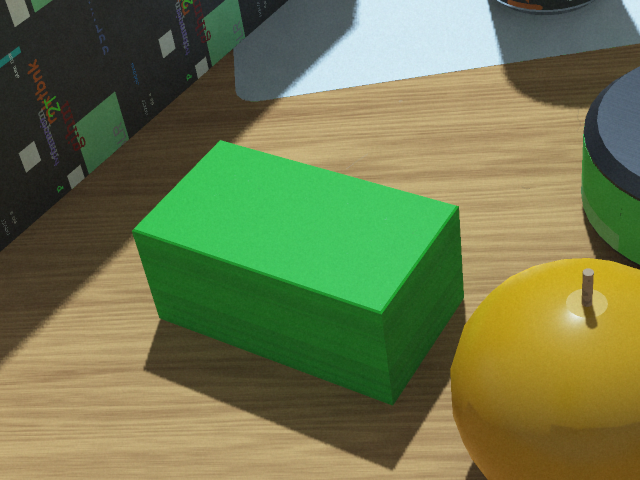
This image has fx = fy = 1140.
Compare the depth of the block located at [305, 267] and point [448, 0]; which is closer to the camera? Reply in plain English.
From the camera's viewpoint, the closer of the block located at [305, 267] and point [448, 0] is the block located at [305, 267].
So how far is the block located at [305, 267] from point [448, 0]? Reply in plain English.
distance from the block located at [305, 267] to point [448, 0] is roughly 212 millimeters
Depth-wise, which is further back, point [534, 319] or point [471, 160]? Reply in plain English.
Comparing point [534, 319] with point [471, 160], the object at greater depth is point [471, 160].
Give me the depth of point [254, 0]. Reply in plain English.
The camera depth at point [254, 0] is 487 millimeters.
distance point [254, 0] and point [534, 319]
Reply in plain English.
The distance of point [254, 0] from point [534, 319] is about 261 millimeters.
